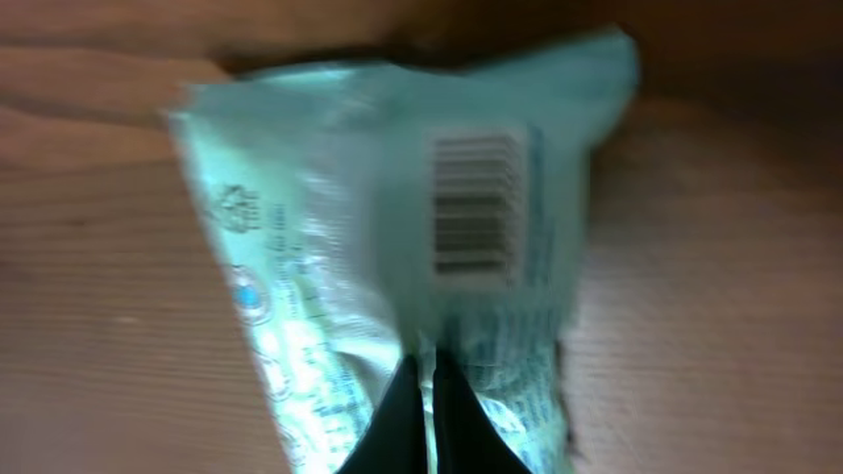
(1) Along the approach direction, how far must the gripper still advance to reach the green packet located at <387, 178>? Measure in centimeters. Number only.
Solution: 1.3
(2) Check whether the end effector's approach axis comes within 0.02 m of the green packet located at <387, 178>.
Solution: No.
